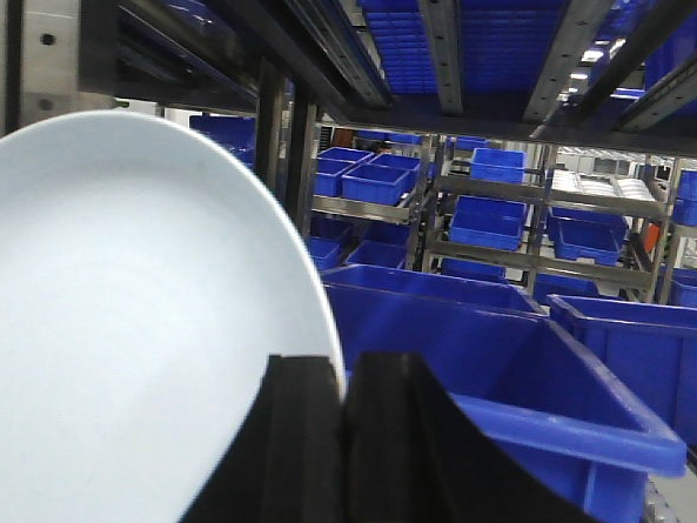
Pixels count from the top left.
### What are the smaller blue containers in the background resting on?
The smaller blue containers are resting on shelves.

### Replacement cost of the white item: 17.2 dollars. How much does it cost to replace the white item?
It costs 17.2 dollars to replace the white item.

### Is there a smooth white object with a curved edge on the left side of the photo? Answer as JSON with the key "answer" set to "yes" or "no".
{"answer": "yes"}

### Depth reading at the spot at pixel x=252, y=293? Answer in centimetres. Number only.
15.2

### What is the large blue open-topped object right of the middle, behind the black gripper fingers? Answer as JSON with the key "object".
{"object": "bin"}

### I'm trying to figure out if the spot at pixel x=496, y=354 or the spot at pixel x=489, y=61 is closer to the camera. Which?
spot at pixel x=496, y=354

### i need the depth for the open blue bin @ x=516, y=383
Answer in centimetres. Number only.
74.3

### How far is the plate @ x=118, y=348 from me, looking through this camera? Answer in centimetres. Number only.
16.0

